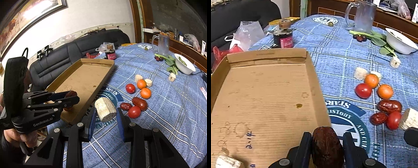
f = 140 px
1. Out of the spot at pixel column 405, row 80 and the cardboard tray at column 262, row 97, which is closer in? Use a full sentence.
Of the spot at pixel column 405, row 80 and the cardboard tray at column 262, row 97, the one in front from the camera's view is the cardboard tray at column 262, row 97.
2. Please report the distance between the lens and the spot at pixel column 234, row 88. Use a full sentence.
The spot at pixel column 234, row 88 sits 9.7 in from the camera.
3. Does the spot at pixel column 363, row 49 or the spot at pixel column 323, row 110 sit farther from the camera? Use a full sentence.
Looking at the spot at pixel column 363, row 49 and the spot at pixel column 323, row 110, the one further back is the spot at pixel column 363, row 49.
